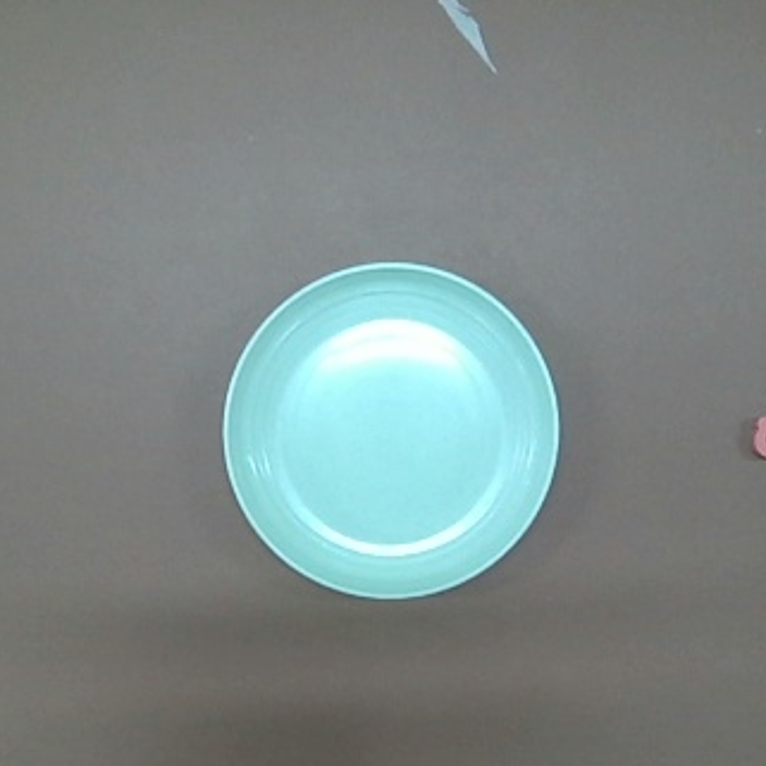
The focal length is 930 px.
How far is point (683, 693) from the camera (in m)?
0.586
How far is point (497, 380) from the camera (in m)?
0.557
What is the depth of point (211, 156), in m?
0.553
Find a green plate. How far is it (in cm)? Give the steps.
Pixel: (392, 430)
Edges: (223, 430), (559, 430)
Size in pixels = 559 - 223 = 336 px
True size ≈ 19.8 cm
Distance = focal length * true size / size in pixels = 930 * 19.8 / 336 = 54.8 cm
